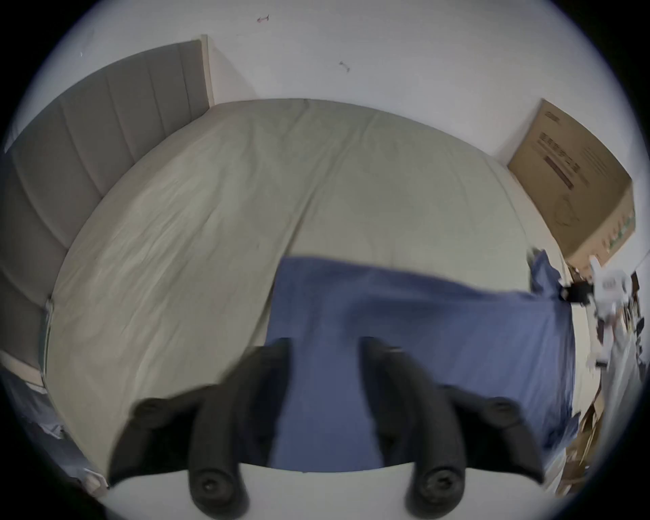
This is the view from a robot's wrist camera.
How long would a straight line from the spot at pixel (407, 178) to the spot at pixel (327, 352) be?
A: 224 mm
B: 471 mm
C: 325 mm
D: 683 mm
C
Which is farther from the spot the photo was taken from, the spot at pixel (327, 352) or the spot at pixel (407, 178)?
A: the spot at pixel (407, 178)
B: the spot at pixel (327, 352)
A
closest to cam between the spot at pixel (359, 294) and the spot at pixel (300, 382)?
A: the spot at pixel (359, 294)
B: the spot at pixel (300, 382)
B
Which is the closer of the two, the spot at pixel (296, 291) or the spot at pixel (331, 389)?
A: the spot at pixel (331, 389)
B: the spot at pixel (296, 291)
A
